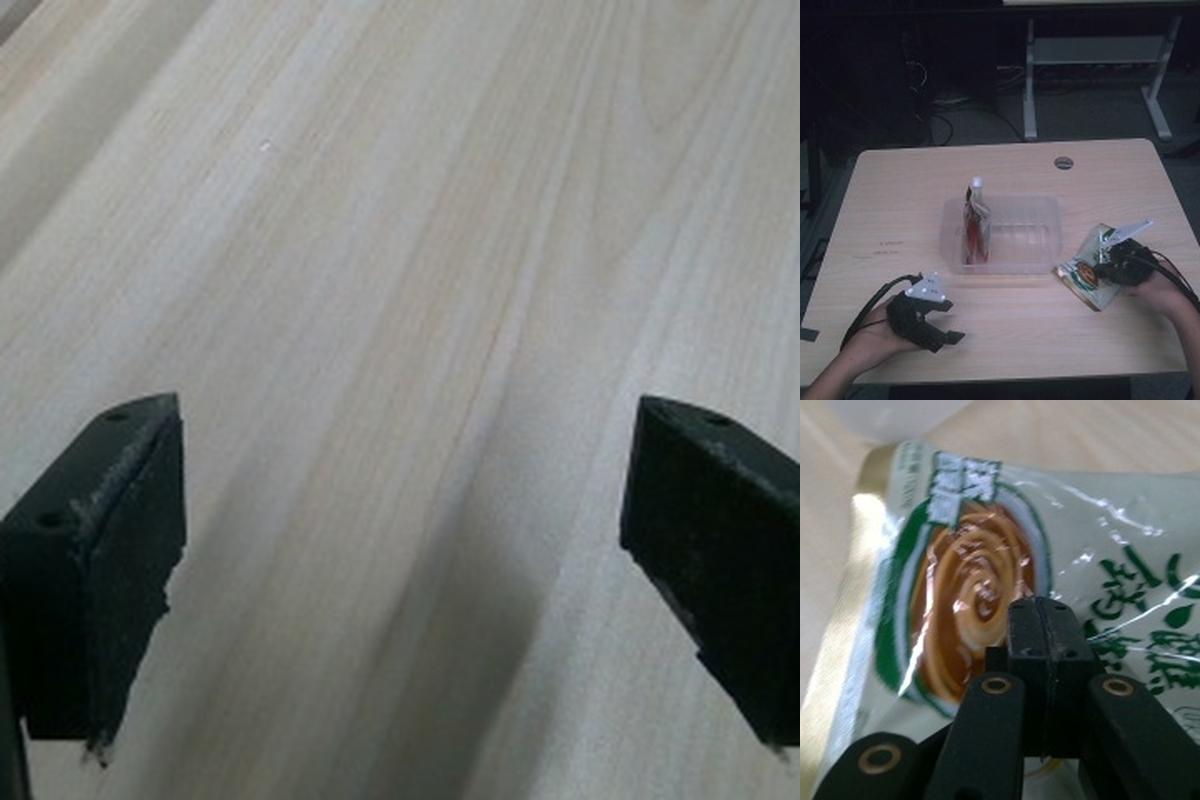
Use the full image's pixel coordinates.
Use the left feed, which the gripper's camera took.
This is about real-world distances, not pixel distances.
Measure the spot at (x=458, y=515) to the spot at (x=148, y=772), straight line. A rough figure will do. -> 6cm.
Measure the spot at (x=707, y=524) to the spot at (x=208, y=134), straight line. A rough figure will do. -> 12cm.
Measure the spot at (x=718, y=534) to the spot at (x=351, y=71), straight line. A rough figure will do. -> 12cm.
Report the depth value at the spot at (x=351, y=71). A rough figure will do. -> 16cm.
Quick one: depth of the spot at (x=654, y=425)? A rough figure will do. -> 10cm.
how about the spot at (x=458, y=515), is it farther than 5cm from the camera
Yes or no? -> Yes.
